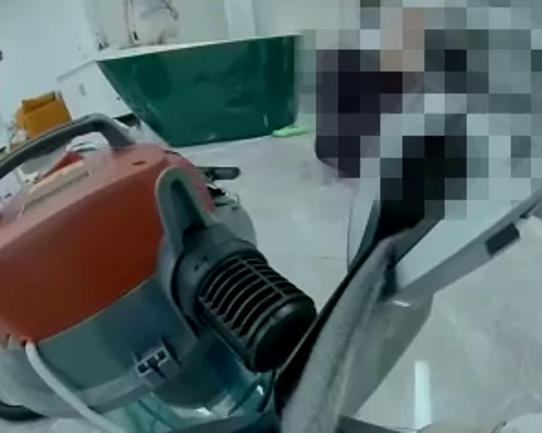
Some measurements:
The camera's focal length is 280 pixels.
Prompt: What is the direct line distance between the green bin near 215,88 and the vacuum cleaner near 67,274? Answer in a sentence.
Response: They're about 153 centimeters apart.

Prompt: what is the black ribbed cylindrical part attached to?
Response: It's attached to the side of the red and grey machine.

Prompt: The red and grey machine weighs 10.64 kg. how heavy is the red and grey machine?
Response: It weighs 10.64 kg.

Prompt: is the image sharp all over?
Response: No, it's a bit soft overall and the upper right is pixelated.

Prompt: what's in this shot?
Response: A red and grey machine that looks like a vacuum cleaner stands on a pale floor, with a dark green tub-like container behind it and a pixelated area at the upper right.

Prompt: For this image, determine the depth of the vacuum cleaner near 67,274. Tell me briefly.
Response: Somewhere near 14 centimeters.

